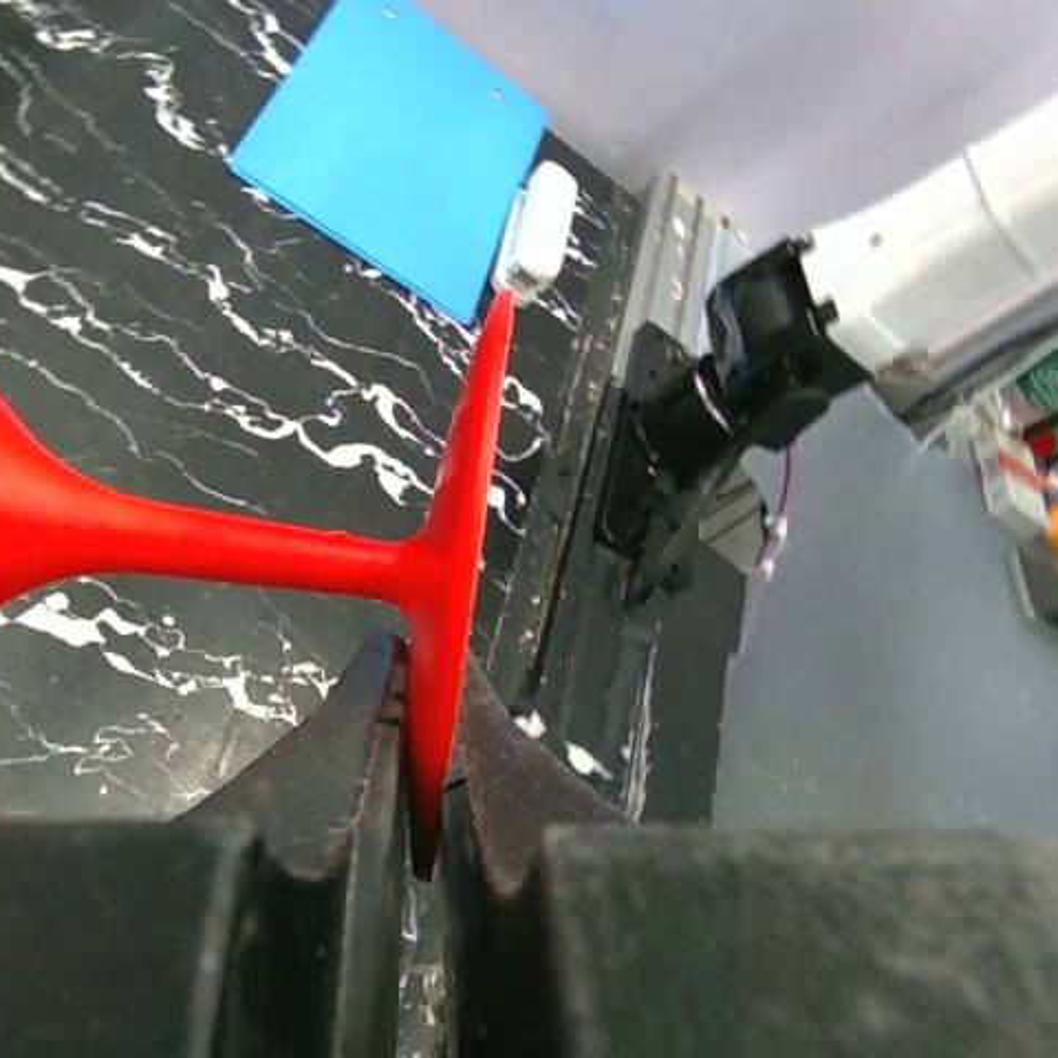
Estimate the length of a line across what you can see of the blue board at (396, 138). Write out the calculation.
Physical size ≈ 15.7 cm
Opposite edges: (293, 69), (508, 212)
Size in pixels = √((508 − 293)² + (212 − 69)²) = 258 px
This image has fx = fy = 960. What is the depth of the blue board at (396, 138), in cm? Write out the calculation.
Distance from the camera = focal length × physical size ÷ size in pixels = 960 × 15.7 ÷ 258 = 58.4 cm
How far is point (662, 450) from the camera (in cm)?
57.3
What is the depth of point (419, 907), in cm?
39.1
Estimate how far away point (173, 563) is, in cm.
12.3
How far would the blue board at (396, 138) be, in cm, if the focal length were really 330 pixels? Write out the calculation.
Distance from the camera = focal length × physical size ÷ size in pixels = 330 × 15.7 ÷ 258 = 20.1 cm
